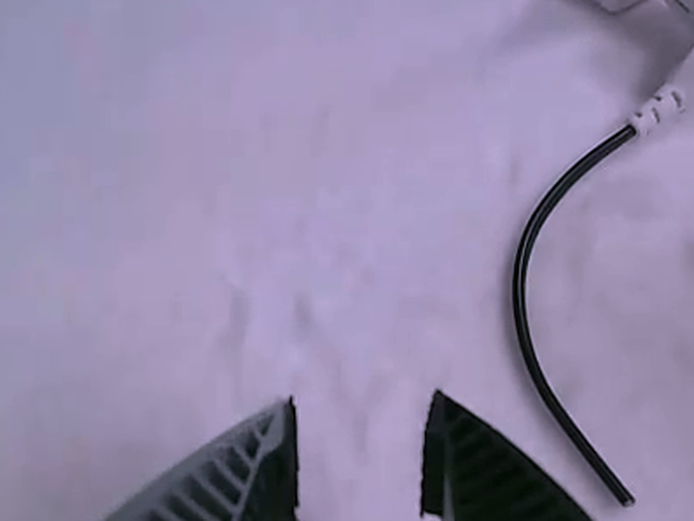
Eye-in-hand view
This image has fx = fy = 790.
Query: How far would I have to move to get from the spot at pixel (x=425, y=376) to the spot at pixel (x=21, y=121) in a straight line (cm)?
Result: 20.3
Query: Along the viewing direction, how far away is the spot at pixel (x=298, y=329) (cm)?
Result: 23.1
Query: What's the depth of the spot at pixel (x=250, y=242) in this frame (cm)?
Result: 25.4
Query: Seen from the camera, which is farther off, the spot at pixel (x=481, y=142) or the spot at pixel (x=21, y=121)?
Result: spot at pixel (x=21, y=121)
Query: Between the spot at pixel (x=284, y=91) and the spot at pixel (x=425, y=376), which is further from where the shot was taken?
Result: spot at pixel (x=284, y=91)
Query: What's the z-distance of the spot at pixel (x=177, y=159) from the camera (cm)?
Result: 28.3
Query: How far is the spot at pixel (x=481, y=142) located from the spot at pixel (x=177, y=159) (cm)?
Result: 10.8
